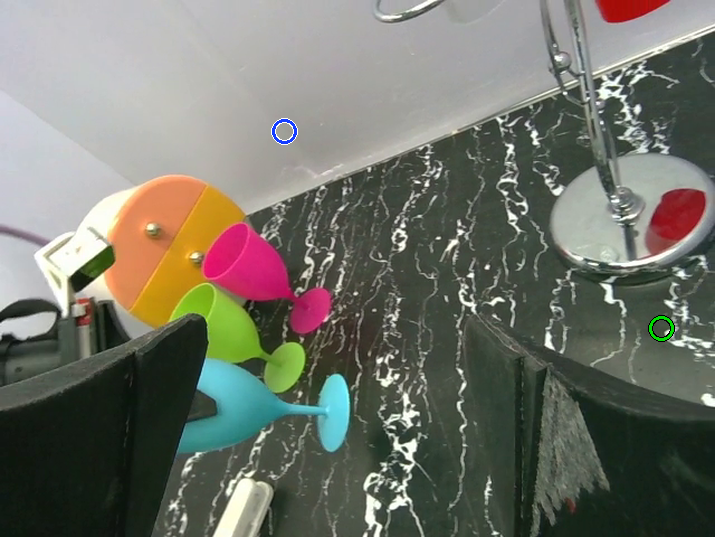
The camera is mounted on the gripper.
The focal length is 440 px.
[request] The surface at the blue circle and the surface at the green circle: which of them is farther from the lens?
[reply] the surface at the blue circle
